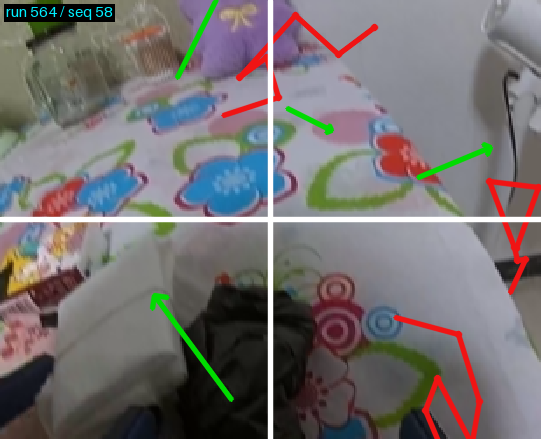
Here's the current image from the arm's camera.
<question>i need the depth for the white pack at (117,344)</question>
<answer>About 13.0 cm from the camera.</answer>
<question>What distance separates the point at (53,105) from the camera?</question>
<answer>I'd say 45.8 cm.</answer>
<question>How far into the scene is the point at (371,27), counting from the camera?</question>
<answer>Looks like 57.5 cm.</answer>
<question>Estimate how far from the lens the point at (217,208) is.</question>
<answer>Roughly 24.1 cm.</answer>
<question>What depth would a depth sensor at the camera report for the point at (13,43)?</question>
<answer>Close to 51.3 cm.</answer>
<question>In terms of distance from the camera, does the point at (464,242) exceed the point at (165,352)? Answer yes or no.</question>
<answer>Yes</answer>
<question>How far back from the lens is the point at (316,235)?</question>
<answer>Looks like 20.5 cm.</answer>
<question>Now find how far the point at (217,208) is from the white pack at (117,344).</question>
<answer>Roughly 12.5 cm.</answer>
